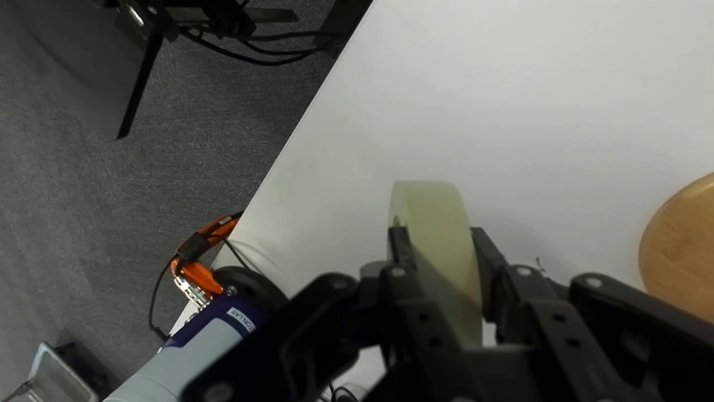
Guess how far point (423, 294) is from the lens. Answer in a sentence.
Measured from the camera, point (423, 294) is 115 millimeters away.
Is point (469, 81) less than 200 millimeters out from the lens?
No
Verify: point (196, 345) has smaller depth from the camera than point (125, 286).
Yes
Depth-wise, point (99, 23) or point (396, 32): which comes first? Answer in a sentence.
From the camera's viewpoint, the closer of point (99, 23) and point (396, 32) is point (396, 32).
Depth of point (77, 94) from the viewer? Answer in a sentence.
Point (77, 94) appears at a camera distance of 456 millimeters.
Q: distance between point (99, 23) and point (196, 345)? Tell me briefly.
Straight-line distance, point (99, 23) to point (196, 345): 350 millimeters.
